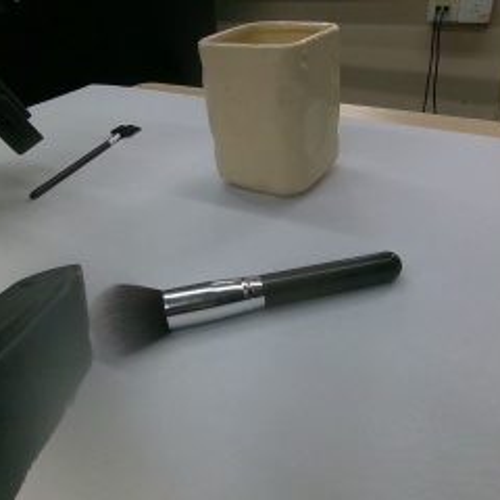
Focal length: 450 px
The cream square cup or the black-handled makeup brush at (138, 313), farther from camera?
Answer:
The cream square cup
What's the actual width across the metal ferrule at (201, 303) (centimeters)? Round it.
Answer:
2 cm
How long is the metal ferrule at (201, 303) at its longest point (centimeters)? Round it.
Answer:
5 cm
